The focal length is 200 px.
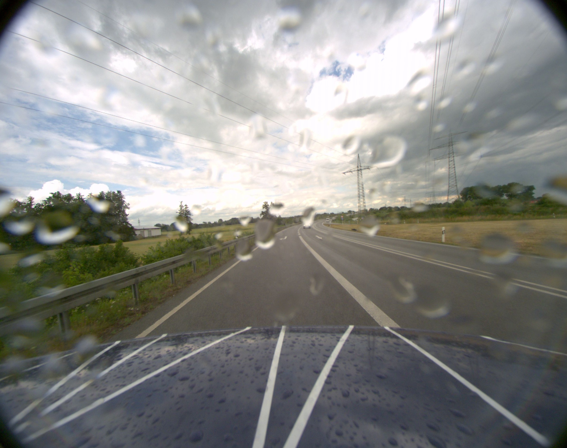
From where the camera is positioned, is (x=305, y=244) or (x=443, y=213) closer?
(x=305, y=244)

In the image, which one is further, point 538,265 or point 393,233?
point 393,233

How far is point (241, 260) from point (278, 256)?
72.0 inches

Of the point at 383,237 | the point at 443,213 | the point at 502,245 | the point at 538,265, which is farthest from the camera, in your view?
the point at 443,213

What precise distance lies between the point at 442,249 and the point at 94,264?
15696mm

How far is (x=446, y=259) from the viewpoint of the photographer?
26.1 ft

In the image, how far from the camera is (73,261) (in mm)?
6772

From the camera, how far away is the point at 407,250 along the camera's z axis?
10923 millimetres

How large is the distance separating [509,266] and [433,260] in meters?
2.06

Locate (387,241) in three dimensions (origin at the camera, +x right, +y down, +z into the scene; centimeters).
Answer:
(799, 119, 1541)

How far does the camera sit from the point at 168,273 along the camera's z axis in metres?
5.19

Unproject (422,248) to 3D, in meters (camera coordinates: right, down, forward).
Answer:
(7.91, 1.28, 11.45)

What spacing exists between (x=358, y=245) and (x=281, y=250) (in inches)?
210

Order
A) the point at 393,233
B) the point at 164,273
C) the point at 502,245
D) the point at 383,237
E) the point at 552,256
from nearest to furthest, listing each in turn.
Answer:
1. the point at 164,273
2. the point at 552,256
3. the point at 502,245
4. the point at 383,237
5. the point at 393,233

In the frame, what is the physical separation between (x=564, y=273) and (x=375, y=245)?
7.72m

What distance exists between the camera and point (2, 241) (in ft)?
256

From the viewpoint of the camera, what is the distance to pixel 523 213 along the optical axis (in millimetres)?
50579

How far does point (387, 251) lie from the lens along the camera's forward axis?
10792 mm

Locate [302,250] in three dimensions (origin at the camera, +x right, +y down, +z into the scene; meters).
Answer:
(1.10, 1.47, 12.18)

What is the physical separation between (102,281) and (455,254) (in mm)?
13607

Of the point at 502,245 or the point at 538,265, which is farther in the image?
the point at 502,245

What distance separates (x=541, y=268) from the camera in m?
6.30

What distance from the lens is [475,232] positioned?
1921 centimetres
